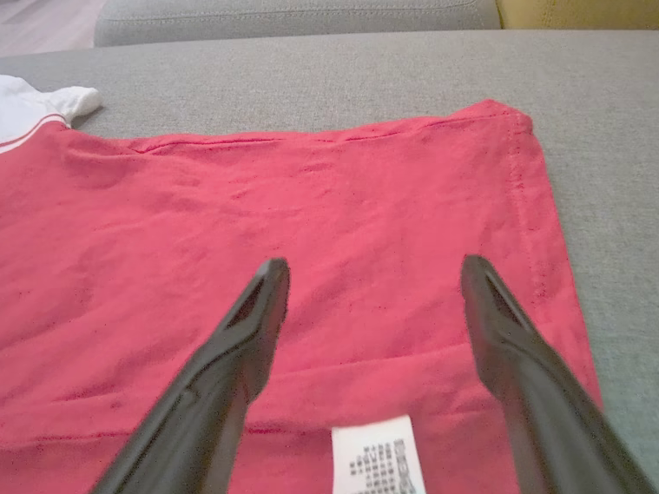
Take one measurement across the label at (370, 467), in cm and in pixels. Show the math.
Actual size: about 2.6 cm
Edge pixels: (334, 474), (418, 460)
Apparent size = sqrt((418 - 334)^2 + (474 - 460)^2) = 85 px
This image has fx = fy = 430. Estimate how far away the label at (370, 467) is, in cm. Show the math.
Distance = focal length * actual size / apparent size = 430 * 2.6 / 85 = 13.2 cm
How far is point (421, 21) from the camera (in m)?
0.526
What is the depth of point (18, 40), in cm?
136.5
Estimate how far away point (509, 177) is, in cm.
21.1
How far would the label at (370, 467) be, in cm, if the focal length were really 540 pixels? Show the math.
Distance = focal length * actual size / apparent size = 540 * 2.6 / 85 = 16.5 cm
